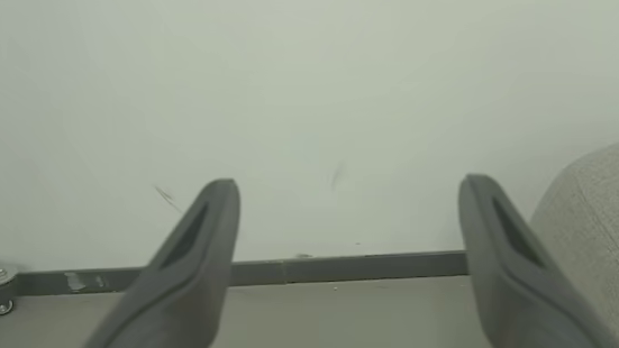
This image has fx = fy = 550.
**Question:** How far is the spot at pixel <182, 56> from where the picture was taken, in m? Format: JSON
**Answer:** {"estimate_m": 0.797}

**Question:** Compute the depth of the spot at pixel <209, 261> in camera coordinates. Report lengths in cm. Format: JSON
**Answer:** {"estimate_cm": 9.2}

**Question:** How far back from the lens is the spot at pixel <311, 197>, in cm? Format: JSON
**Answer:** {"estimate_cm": 87.9}

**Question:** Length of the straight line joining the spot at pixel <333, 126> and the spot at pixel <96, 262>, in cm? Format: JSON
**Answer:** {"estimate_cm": 50.5}

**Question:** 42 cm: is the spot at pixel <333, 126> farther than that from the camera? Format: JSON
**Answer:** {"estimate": true}

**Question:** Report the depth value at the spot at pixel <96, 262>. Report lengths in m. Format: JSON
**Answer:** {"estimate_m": 0.990}

